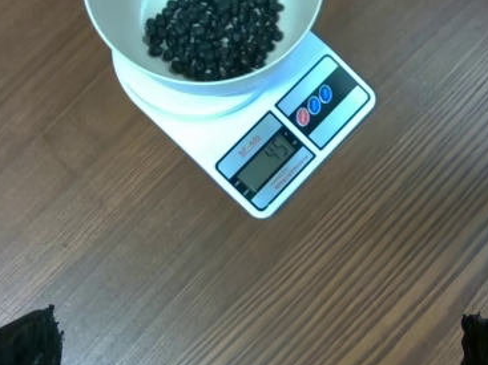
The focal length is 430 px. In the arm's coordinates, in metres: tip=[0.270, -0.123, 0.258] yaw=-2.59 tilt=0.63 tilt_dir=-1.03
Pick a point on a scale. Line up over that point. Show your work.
Scale: at (261, 136)
Spot straight below the gripper: (265, 280)
Error right in the image ≈ -0.006 m
Error up in the image ≈ 0.119 m
Image right, in the arm's axes = (cos(yaw), sin(yaw)) = (cos(-2.59), sin(-2.59)) = (-0.852, -0.524)
Image up, in the arm's axes = (-sin(yaw), cos(yaw)) = (0.524, -0.852)
Move = error right × image right + error up × image up = -0.006 × (-0.852, -0.524) + 0.119 × (0.524, -0.852) = (0.067, -0.098) m
Target = tip + move = (0.270, -0.123) + (0.067, -0.098) = (0.337, -0.221) m
Length of the move = √(0.067² + (-0.098)²) = 0.119 m
Lined up already (within 0.02 m)? 0.119 ≥ 0.02, so no
